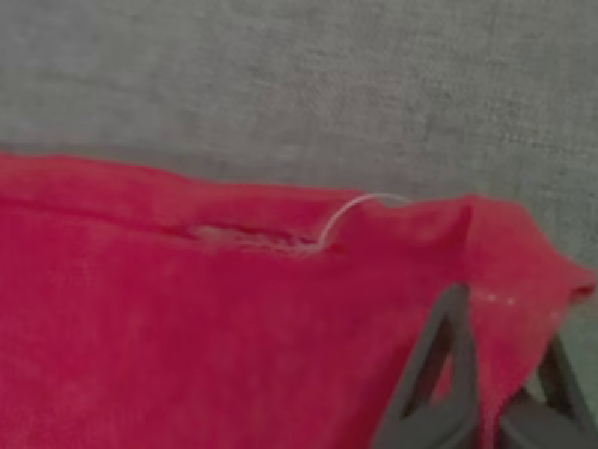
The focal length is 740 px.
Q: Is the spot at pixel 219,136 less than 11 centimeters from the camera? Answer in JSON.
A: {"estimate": false}
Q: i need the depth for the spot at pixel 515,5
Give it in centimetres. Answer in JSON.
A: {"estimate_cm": 13.2}
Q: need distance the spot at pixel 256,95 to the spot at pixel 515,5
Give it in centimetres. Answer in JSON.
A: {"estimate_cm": 5.0}
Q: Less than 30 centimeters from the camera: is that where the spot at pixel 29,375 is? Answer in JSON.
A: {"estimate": true}
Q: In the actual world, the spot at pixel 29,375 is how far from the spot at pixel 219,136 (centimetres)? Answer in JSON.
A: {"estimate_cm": 4.9}
